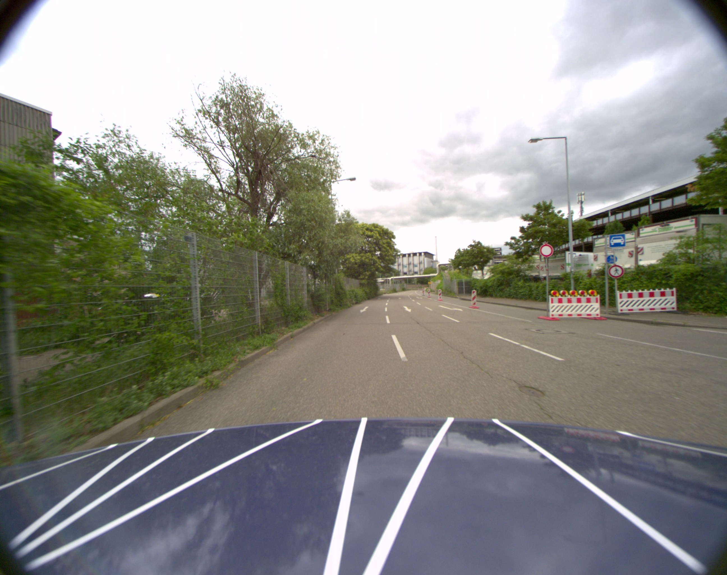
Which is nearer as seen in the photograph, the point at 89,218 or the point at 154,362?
the point at 89,218

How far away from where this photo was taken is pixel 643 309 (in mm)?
11344

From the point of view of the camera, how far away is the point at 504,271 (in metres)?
27.5

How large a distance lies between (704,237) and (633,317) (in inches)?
249

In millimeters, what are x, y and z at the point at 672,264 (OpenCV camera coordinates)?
(15660, -1311, 12999)

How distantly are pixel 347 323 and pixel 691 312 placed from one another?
14.6 meters

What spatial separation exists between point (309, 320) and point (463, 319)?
23.7ft

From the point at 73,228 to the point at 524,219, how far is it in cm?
2571

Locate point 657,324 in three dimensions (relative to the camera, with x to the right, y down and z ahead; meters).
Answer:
(10.85, 1.25, 9.46)

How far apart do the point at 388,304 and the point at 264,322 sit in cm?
1513

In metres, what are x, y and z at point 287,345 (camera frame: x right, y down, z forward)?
(-2.33, 1.66, 7.74)

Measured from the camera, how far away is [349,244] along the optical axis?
14.0 meters

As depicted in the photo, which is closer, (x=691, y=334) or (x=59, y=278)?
(x=59, y=278)

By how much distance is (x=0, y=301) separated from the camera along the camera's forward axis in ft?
7.36

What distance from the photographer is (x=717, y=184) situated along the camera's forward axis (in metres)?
11.2

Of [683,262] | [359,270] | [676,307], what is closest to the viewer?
[676,307]

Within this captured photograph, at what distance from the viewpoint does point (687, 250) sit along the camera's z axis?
1258 centimetres

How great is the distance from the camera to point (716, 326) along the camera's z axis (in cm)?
845

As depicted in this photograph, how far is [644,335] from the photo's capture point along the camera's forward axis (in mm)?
7674

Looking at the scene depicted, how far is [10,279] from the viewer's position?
2299 mm

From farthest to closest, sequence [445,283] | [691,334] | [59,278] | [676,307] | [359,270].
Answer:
[445,283], [359,270], [676,307], [691,334], [59,278]

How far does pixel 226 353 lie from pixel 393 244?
1537 inches

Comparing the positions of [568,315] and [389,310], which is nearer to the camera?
[568,315]
